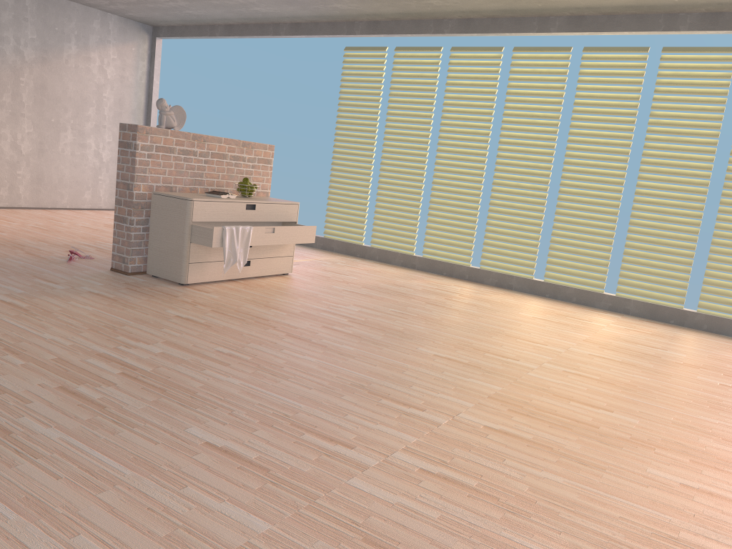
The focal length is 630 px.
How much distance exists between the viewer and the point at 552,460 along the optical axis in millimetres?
2280

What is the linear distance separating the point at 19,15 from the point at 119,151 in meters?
3.88

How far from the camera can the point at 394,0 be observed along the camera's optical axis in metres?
5.71

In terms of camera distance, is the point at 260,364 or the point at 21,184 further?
the point at 21,184

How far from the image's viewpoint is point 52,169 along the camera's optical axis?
25.2 feet

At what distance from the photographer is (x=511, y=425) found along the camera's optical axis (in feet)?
8.42

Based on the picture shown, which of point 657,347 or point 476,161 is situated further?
point 476,161

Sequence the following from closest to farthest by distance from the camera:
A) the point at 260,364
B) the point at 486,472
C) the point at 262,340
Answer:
the point at 486,472 < the point at 260,364 < the point at 262,340

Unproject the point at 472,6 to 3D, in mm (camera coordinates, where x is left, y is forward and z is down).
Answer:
(-935, 5582, -2363)

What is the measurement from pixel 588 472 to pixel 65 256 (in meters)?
4.22

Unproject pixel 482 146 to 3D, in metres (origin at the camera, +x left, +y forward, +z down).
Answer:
(-1.11, 6.07, -1.22)

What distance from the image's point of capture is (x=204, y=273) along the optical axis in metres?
4.50

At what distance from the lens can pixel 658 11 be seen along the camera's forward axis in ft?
16.7

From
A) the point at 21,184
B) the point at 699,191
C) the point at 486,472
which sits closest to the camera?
the point at 486,472

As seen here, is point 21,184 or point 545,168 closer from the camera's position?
point 545,168

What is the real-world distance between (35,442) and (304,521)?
2.93 feet

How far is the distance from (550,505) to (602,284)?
396 centimetres

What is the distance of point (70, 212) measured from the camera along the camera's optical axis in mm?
7681

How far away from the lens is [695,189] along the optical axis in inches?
201

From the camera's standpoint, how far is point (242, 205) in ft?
15.4

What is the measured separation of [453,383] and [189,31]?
677 centimetres

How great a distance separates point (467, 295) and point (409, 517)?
3721mm

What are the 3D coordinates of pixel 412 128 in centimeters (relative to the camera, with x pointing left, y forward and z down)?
(-48, 646, -149)
